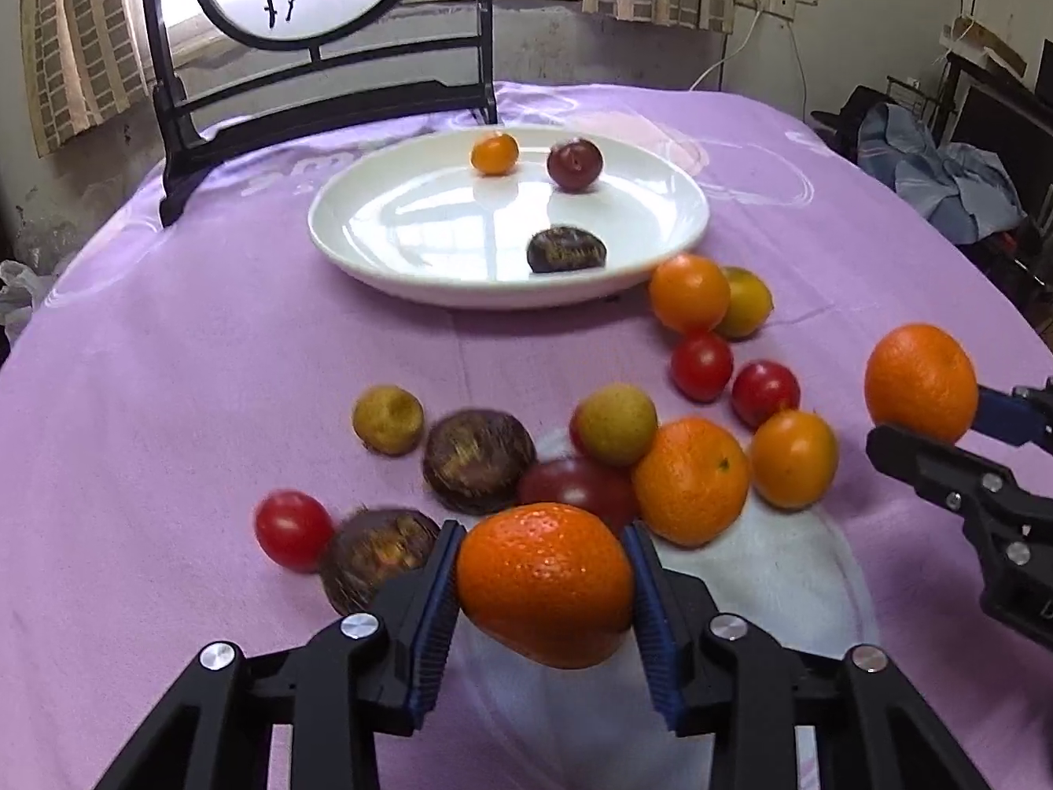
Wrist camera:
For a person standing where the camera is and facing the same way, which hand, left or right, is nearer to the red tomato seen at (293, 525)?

left

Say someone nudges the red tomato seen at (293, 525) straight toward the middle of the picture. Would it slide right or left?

right

